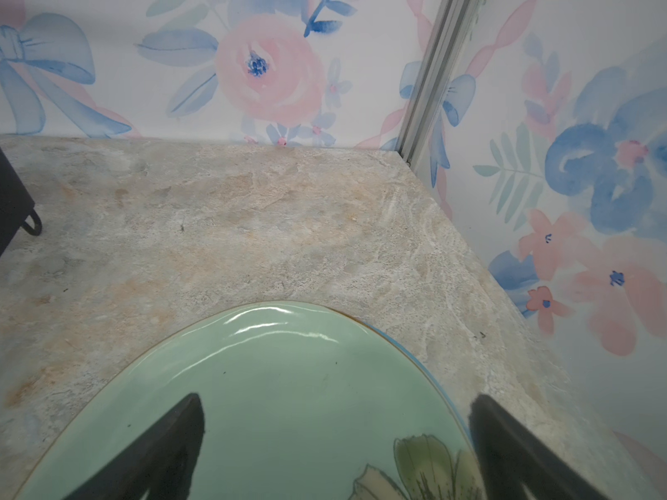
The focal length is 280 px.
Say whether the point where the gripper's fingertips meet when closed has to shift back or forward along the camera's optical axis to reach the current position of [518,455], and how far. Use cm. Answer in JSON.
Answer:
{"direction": "back", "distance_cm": 2.5}

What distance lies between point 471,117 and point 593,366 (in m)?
0.305

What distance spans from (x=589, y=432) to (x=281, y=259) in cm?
27.4

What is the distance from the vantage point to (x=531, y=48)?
0.982 feet

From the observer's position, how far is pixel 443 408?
0.542 feet

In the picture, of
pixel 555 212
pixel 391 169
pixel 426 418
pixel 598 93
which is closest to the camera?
pixel 426 418

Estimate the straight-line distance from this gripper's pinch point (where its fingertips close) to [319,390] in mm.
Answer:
82

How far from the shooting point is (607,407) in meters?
0.258

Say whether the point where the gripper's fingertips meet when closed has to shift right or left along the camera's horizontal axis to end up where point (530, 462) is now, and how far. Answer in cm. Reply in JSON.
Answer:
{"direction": "right", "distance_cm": 4.6}

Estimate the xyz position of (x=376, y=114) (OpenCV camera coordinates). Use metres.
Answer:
(0.070, -0.207, 0.458)

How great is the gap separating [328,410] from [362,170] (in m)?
0.311

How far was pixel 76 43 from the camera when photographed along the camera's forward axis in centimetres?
31.1

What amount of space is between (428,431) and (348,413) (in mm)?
47

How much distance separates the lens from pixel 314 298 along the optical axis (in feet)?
0.792

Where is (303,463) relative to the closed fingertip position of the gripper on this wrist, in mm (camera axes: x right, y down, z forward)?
(-16, 56, 56)

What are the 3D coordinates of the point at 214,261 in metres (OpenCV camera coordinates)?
(-0.105, 0.009, 0.250)

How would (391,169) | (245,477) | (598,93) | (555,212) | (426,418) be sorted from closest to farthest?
(245,477) < (426,418) < (598,93) < (555,212) < (391,169)

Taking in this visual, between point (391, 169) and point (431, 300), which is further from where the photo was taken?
point (391, 169)

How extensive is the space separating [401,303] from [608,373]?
0.203 m

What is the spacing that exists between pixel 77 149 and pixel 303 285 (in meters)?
0.303

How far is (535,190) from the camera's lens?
0.307 metres

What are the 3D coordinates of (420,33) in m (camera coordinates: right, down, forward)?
(0.123, -0.287, 0.395)

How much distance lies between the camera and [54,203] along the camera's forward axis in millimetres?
263

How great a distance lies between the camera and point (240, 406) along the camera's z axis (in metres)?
0.160

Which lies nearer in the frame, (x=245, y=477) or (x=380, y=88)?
(x=245, y=477)

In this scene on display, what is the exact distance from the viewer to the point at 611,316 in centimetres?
25.1
